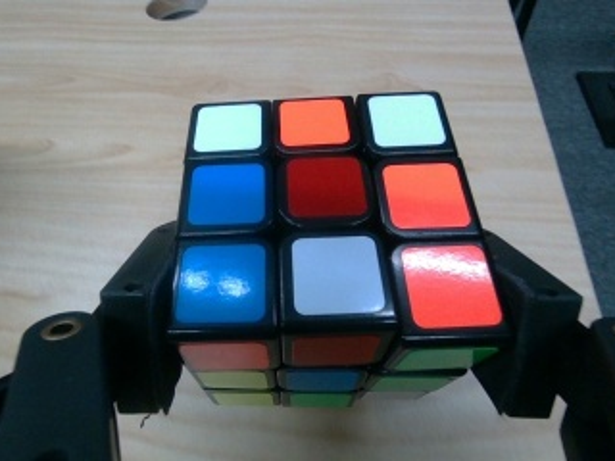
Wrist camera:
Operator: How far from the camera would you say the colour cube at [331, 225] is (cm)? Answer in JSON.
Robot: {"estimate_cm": 7.0}
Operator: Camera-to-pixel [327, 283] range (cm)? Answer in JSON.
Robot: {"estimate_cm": 6.5}
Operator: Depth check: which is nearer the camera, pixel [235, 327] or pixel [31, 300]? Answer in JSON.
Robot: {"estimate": "pixel [235, 327]"}
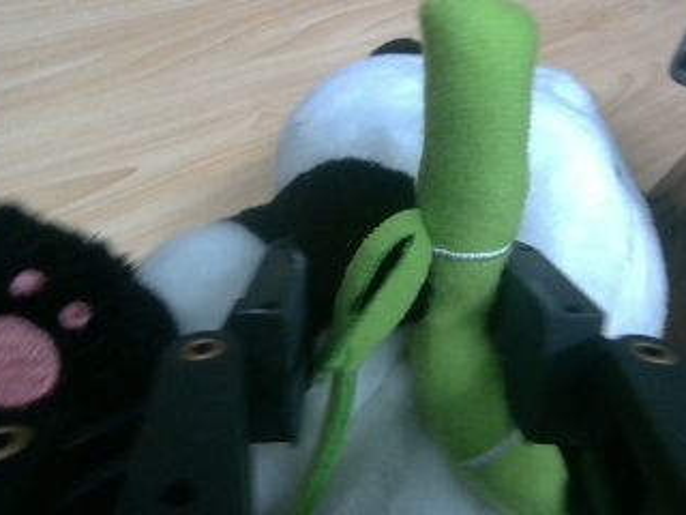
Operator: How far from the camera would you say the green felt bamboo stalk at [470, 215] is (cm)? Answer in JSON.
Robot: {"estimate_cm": 8.0}
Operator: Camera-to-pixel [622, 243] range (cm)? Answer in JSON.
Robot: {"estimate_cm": 11.7}
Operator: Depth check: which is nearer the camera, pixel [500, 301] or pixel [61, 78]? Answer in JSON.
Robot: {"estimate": "pixel [500, 301]"}
